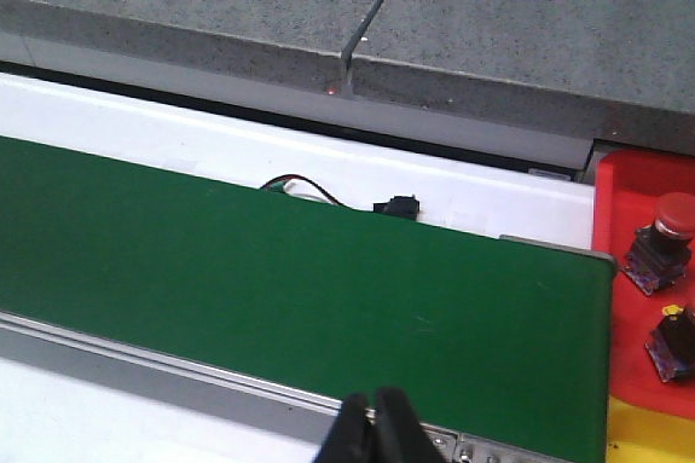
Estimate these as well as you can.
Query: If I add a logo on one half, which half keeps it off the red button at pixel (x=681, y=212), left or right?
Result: left
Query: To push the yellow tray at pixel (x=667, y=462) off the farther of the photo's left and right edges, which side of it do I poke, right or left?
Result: right
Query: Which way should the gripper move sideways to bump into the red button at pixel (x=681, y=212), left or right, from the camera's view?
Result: right
